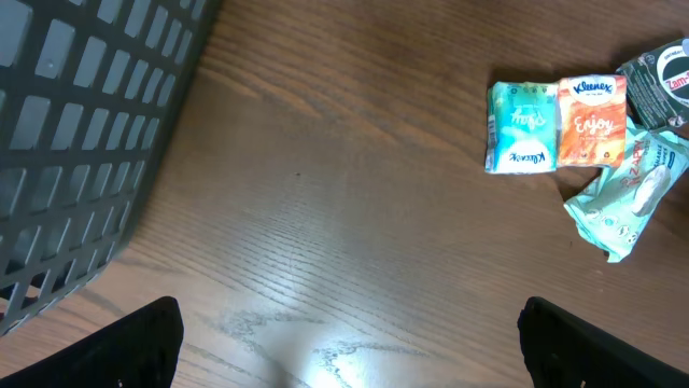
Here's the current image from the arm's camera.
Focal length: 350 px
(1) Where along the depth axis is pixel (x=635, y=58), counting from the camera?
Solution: 0.283 metres
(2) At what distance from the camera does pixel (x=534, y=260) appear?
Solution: 0.325 metres
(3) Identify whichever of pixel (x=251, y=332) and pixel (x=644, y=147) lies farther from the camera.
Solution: pixel (x=251, y=332)
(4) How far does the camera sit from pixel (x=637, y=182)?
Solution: 0.282 metres
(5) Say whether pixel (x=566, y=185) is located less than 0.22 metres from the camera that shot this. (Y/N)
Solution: N
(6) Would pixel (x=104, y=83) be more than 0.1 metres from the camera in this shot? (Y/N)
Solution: Y
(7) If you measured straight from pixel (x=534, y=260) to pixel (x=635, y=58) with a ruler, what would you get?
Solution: 0.188 metres
